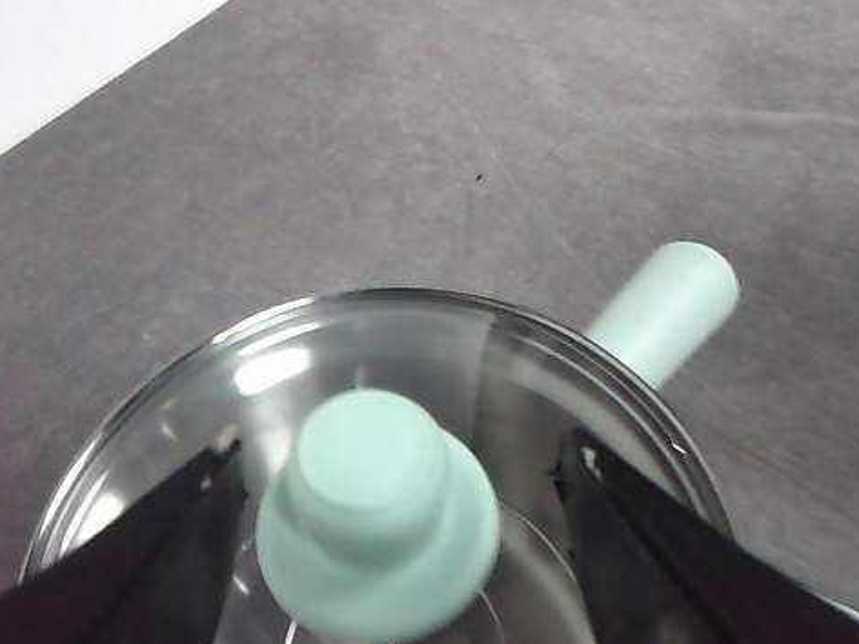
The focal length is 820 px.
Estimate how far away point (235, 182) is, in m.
0.51
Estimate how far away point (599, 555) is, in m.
0.10
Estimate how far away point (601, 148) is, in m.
0.51
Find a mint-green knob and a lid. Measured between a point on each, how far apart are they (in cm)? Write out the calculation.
Mint-green knob: pixel (377, 515), depth: about 14.9 cm
Lid: pixel (503, 377), depth: about 23.5 cm
Difference in the image plane: about 3.6 cm
Depth difference = 23.5 - 14.9 = 8.6 cm
Straight-line distance = sqrt(difference in the image plane^2 + depth difference^2) = sqrt(3.6^2 + 8.6^2) = 9.3 cm
